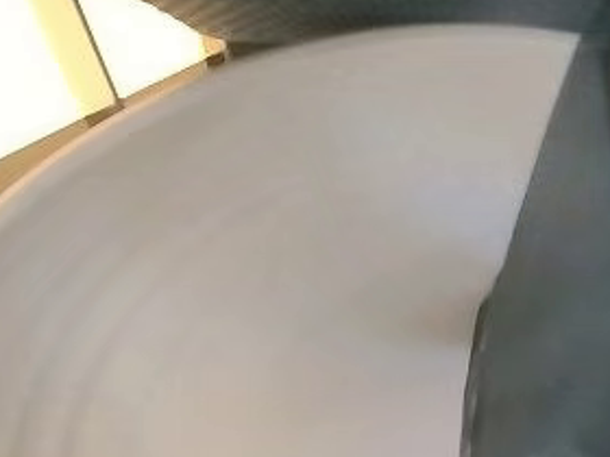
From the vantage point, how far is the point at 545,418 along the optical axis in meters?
0.083

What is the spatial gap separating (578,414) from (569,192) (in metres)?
0.028

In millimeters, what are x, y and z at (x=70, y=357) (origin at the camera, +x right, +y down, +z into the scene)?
(-32, 19, 107)

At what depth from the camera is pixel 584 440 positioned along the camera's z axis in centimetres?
7.9

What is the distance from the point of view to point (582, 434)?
0.079 meters

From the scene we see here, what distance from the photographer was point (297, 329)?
0.391 ft

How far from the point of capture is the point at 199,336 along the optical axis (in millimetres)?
115

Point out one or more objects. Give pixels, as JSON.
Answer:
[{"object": "plate", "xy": [179, 399]}]

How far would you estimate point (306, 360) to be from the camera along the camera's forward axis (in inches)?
4.84

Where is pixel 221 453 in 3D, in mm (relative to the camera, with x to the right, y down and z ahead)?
(-15, 42, 130)

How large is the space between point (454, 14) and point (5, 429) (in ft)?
0.268

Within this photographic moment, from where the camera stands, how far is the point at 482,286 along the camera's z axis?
11.1cm

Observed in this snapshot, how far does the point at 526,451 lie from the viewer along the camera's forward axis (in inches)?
3.49
